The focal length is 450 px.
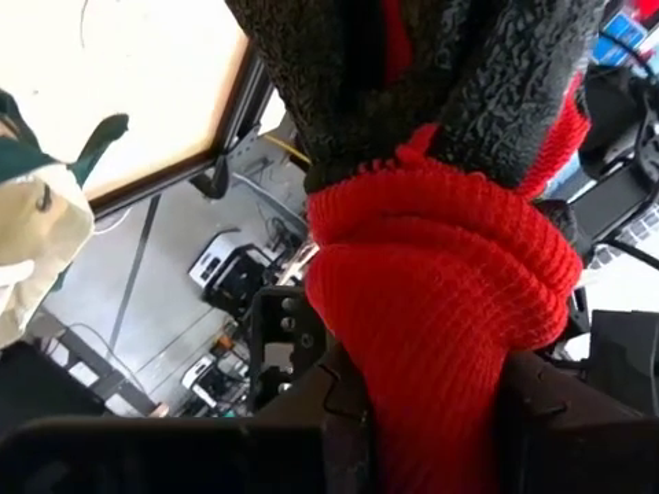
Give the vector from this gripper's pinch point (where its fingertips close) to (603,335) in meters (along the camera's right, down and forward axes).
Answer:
(0.069, 0.010, 0.029)

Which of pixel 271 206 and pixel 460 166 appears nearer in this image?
pixel 460 166

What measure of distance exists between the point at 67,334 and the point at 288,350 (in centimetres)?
281.1

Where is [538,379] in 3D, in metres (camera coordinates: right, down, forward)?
(0.032, 0.020, 0.064)

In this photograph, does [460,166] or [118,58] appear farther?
[118,58]

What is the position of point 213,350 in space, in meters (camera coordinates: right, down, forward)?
(-1.247, 1.129, 4.929)

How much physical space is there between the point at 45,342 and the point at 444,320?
2649 mm

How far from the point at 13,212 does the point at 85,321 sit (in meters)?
2.980

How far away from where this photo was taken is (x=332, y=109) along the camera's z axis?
85 mm

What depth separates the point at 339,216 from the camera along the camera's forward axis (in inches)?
3.12

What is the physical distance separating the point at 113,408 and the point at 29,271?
260.1 cm

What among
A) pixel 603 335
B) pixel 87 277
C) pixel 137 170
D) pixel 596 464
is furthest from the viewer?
pixel 87 277

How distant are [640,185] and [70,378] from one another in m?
2.474

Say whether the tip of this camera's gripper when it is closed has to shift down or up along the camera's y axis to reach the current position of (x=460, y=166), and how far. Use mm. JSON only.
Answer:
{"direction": "up", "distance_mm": 33}

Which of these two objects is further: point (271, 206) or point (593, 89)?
point (271, 206)

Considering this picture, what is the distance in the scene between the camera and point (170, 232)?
3.022 meters

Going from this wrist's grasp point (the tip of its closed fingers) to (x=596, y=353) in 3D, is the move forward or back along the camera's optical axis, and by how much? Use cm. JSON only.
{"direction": "forward", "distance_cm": 2.8}

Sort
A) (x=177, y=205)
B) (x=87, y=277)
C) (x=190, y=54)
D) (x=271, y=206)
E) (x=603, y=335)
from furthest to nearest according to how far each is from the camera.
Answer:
1. (x=271, y=206)
2. (x=177, y=205)
3. (x=87, y=277)
4. (x=190, y=54)
5. (x=603, y=335)

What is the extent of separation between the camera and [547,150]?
78 millimetres

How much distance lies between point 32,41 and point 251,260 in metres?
3.526

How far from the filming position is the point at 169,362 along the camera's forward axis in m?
4.761

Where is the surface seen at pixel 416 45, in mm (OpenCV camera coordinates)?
(16, -36, 77)

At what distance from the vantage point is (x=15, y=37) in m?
0.328

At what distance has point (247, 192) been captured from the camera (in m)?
3.416

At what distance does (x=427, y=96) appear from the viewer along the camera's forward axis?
0.077 metres

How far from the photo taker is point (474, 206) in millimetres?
70

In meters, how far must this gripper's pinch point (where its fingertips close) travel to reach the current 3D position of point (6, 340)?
0.308
